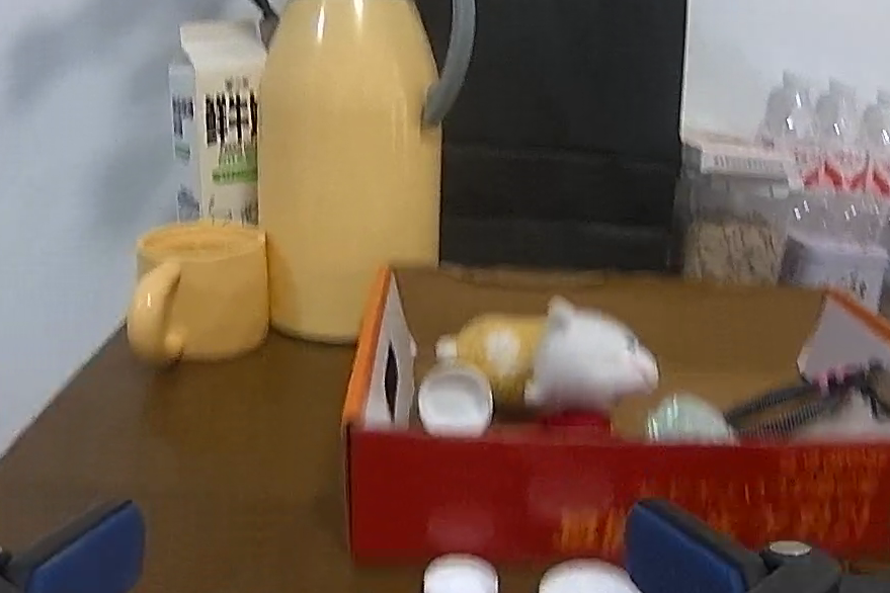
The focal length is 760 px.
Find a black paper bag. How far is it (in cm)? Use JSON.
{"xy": [564, 98], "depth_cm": 63.3}
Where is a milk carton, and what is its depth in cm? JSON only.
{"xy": [217, 118], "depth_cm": 58.4}
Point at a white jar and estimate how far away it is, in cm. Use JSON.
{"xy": [455, 402], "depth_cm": 41.8}
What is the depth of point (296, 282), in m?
0.547
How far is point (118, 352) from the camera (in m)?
0.525
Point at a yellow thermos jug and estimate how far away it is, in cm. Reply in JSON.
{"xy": [351, 149], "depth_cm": 50.9}
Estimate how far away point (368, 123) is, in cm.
50.5
